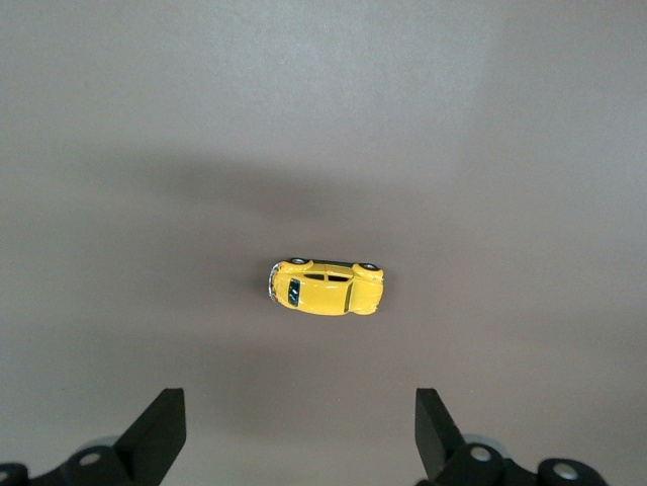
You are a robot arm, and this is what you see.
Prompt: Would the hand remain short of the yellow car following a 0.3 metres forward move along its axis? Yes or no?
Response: no

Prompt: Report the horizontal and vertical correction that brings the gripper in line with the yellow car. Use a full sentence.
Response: For the TCP to aim directly at the yellow car, the required in-plane correction is 0.008 metres right and 0.009 metres up.

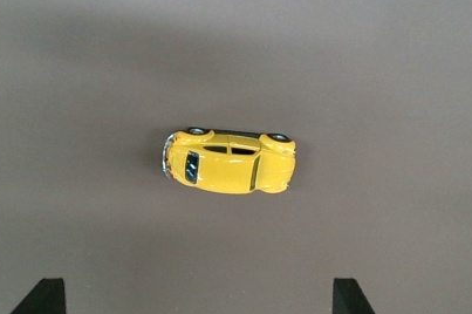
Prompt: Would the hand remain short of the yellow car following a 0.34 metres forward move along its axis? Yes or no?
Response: no

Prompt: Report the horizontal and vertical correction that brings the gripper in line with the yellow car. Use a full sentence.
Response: For the TCP to aim directly at the yellow car, the required in-plane correction is 0.008 metres right and 0.009 metres up.

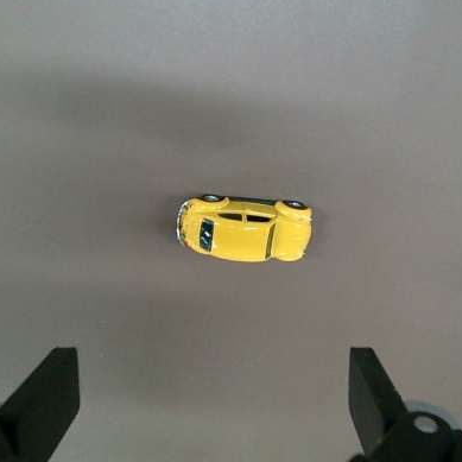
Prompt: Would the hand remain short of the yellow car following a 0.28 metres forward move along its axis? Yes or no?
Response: no

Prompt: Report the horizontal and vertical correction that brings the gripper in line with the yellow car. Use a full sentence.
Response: For the TCP to aim directly at the yellow car, the required in-plane correction is 0.008 metres right and 0.009 metres up.

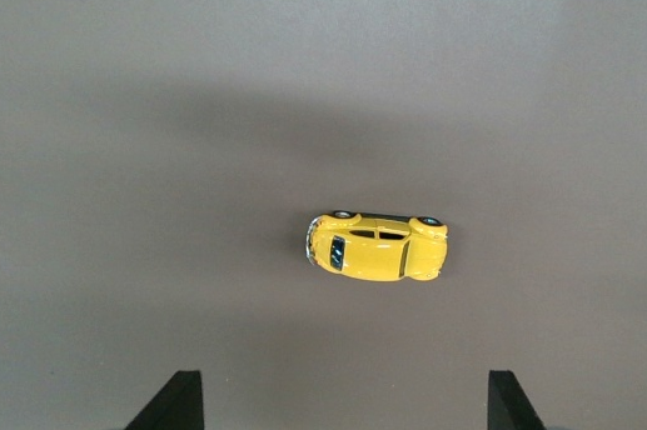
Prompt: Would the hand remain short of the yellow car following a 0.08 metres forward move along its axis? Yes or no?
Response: yes

